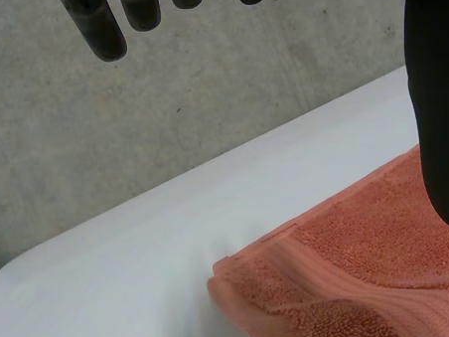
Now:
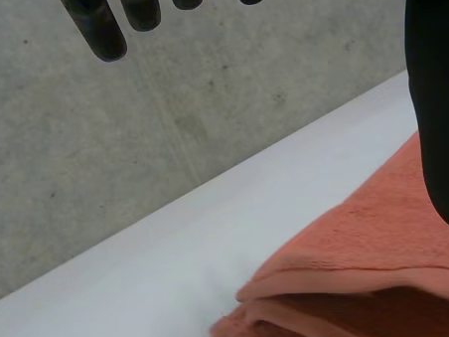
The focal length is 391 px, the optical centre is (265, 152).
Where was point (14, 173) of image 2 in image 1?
[148, 87]
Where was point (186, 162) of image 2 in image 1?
[295, 89]
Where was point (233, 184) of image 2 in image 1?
[345, 109]
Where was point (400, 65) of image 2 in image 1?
out of view
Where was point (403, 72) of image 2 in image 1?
out of view
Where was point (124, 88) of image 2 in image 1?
[244, 13]
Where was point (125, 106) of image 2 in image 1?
[244, 31]
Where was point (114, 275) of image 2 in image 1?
[242, 178]
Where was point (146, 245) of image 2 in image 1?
[266, 156]
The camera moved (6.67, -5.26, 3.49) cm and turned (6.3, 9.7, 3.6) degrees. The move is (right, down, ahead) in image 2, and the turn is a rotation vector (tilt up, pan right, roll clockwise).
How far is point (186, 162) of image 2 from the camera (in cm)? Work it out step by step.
Same point in image 1: (295, 89)
Lens distortion: small
Without the rotation = (295, 89) rotated by (-6.3, -9.7, -3.6) degrees = (226, 133)
Parallax in x = 226 - 186 = 40 px
Pixels from centre = 226 - 265 = -39 px
Depth = (focal length * move right - pixels from centre * move ahead) / parallax = (391 * 6.67 - (-39) * 3.49) / 40 = (2607.97 - (-136.11)) / 40 = 2744.08 / 40 = 68.6 cm
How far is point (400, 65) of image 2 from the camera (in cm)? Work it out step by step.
Same point in image 1: out of view, so can't triangulate
Estimated depth ~ 89.3 cm
